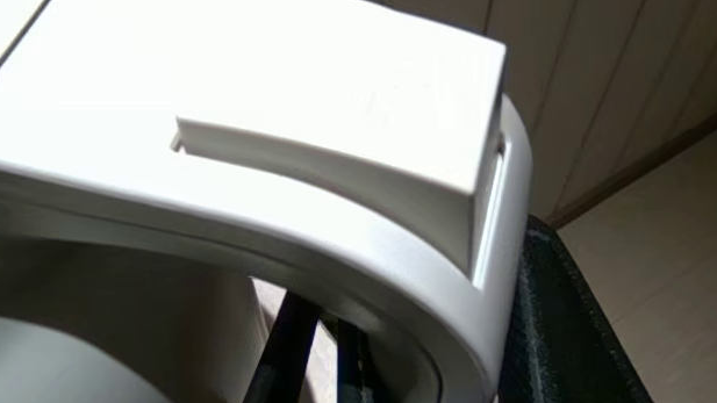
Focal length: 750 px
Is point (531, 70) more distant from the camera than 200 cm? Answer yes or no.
No
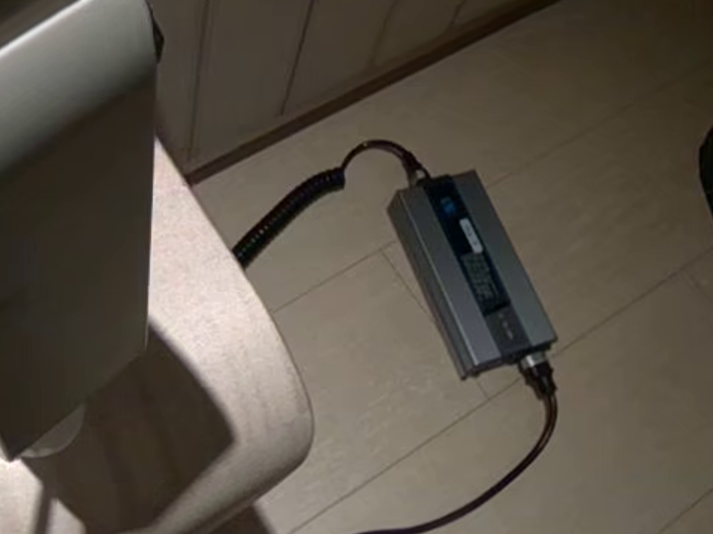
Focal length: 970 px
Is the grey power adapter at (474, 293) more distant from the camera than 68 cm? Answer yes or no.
Yes
